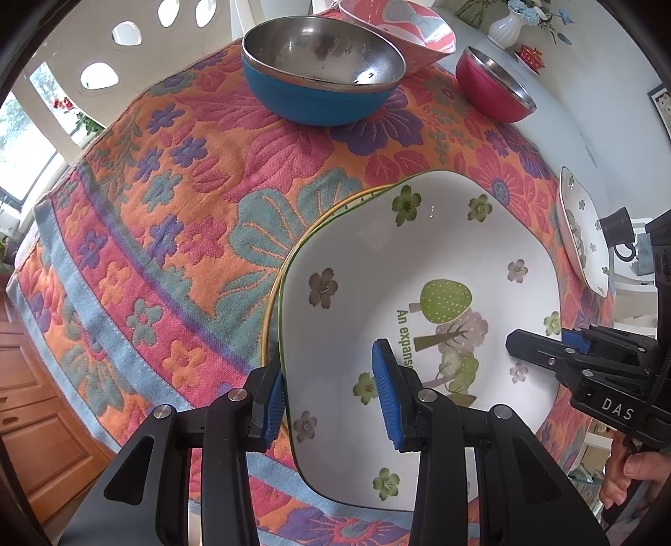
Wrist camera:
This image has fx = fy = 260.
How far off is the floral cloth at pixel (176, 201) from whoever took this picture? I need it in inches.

6.0 in

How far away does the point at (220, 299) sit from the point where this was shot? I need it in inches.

5.8 in

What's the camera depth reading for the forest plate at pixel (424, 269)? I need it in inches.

5.4 in

